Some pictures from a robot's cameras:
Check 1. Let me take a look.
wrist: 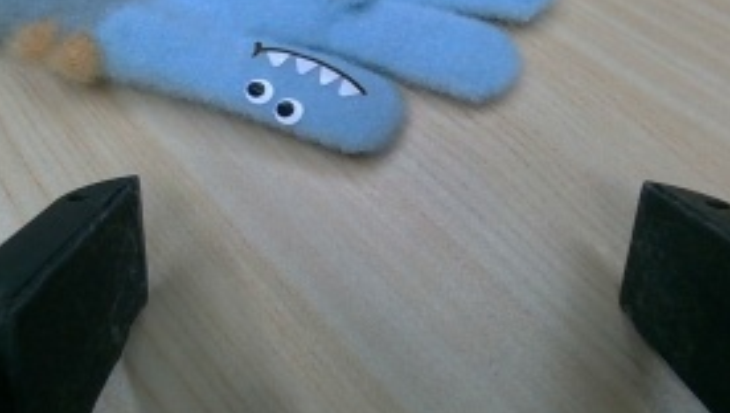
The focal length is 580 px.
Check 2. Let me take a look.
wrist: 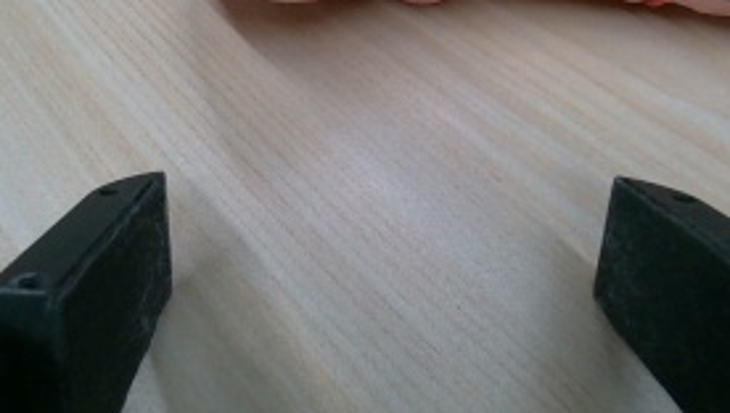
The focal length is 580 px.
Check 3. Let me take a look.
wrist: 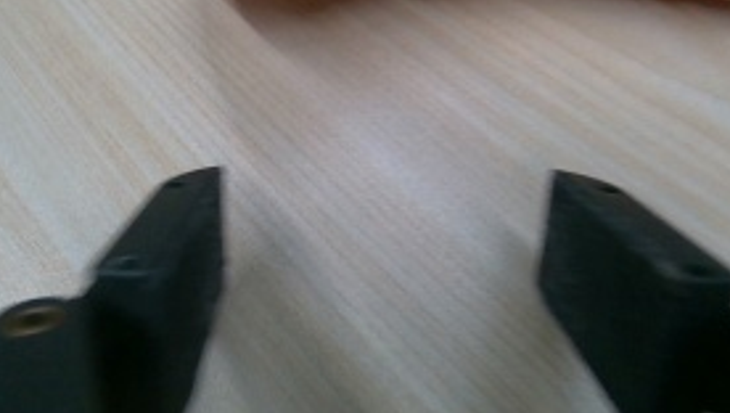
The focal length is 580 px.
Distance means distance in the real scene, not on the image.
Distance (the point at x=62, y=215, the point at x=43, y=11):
57mm
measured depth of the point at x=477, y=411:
103mm
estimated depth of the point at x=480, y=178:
121mm
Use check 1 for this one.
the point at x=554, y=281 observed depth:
106mm
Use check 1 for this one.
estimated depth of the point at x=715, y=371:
75mm
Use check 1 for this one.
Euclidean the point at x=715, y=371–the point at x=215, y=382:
71mm
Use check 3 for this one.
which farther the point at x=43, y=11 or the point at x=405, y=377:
the point at x=43, y=11
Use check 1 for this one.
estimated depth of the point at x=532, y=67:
126mm
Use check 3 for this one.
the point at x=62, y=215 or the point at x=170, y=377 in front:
the point at x=170, y=377
